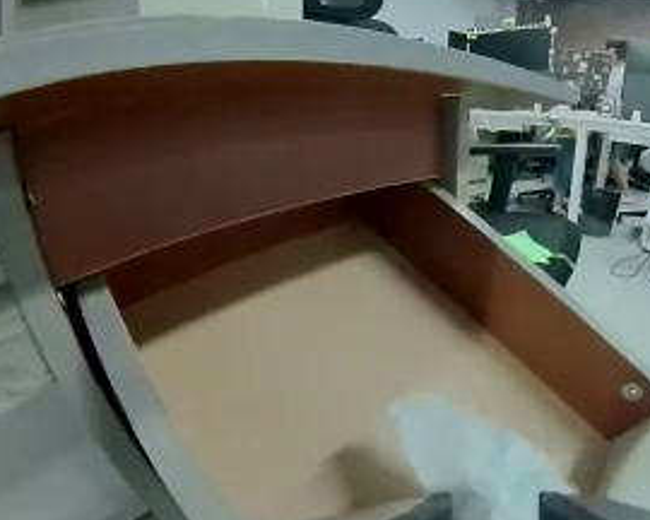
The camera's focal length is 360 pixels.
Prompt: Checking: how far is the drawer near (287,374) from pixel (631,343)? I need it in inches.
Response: 56.9

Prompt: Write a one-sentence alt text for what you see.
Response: A robot gripper holds a pale, translucent item over an open wooden drawer in an office.

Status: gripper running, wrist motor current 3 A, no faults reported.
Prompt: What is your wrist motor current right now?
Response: 3 A

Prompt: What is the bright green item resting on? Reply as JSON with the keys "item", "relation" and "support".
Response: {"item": "bright green item", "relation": "on", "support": "black chair"}

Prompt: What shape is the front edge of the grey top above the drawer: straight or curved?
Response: It looks curved.

